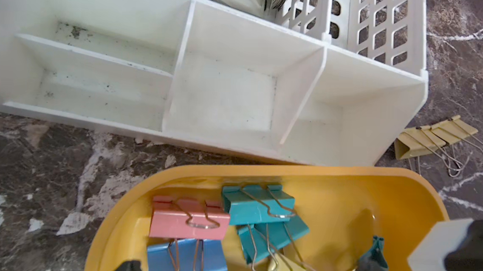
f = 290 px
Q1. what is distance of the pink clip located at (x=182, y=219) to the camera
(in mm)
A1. ~184 millimeters

